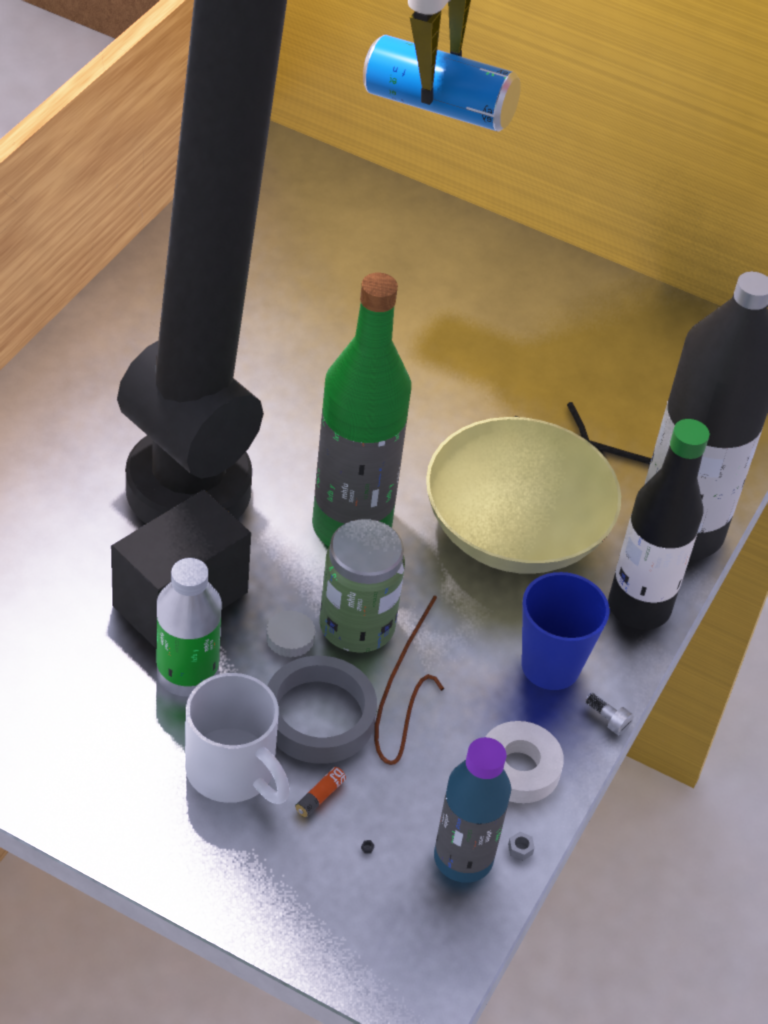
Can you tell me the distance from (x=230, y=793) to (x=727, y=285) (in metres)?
0.820

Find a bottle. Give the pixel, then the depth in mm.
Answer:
(661,533), 1683 mm

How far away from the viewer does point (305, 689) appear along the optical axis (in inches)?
67.08

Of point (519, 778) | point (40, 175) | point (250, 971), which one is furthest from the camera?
point (40, 175)

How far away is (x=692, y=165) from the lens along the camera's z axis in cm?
198.6

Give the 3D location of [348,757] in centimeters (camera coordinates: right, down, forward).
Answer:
(-3.0, 20.9, 166.0)

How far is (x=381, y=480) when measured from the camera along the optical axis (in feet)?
5.721

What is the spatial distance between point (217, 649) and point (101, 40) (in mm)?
2265

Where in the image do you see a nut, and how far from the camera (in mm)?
(523, 840), 1615 mm

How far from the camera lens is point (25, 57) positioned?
360.4 centimetres

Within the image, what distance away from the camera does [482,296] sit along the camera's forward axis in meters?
2.063

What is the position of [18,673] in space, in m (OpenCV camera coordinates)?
(-0.317, 0.140, 1.688)

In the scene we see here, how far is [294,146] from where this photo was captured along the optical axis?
220.2cm

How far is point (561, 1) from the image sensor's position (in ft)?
6.345

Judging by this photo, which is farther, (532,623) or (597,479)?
(597,479)

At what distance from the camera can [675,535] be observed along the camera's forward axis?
5.523 ft

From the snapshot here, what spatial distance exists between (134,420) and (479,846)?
50.6 cm

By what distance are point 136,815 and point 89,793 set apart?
0.045 m

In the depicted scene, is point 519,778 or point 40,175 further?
point 40,175
